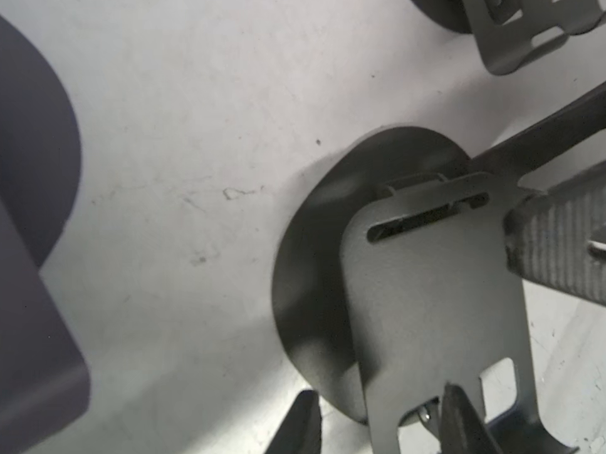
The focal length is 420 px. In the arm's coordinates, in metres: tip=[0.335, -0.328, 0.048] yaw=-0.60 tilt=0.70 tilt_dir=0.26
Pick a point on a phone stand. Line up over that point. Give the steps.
Phone stand: pixel (431, 297)
Where the gripper would land: (364, 405)
Offset right in the picture ≈ 0.024 m
Offset up in the picture ≈ 0.019 m
Picture right, in the arm's axes = (cos(yaw), sin(yaw)) = (cos(-0.60), sin(-0.60)) = (0.825, -0.565)
Picture up, in the arm's axes = (-sin(yaw), cos(yaw)) = (0.565, 0.825)
Move = offset right · picture right + offset up · picture up = 0.024 · (0.825, -0.565) + 0.019 · (0.565, 0.825) = (0.031, 0.002) m
Target = tip + move = (0.335, -0.328) + (0.031, 0.002) = (0.366, -0.326) m
Distance to move = √(0.031² + 0.002²) = 0.031 m
Lined up already (within 0.02 m)? 0.031 ≥ 0.02, so no
